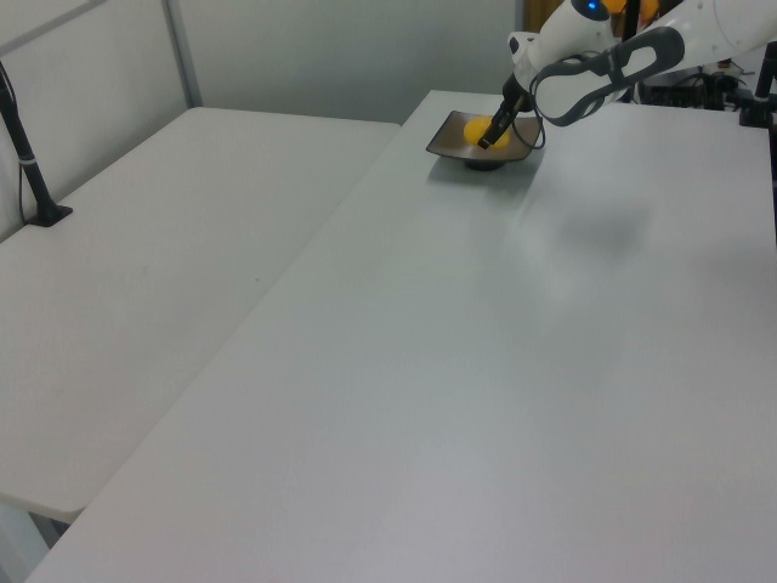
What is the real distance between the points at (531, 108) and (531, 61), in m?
0.107
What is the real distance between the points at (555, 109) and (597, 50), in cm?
13.1
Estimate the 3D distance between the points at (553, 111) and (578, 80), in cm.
6.5
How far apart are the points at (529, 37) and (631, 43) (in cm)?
30.6
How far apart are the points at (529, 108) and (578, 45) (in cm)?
17.6
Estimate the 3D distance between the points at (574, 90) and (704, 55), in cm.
19.3
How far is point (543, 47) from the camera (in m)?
1.265
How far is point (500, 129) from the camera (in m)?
1.398
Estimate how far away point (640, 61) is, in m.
1.082
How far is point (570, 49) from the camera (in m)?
1.237
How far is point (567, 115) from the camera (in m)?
1.195
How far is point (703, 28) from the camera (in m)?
1.031
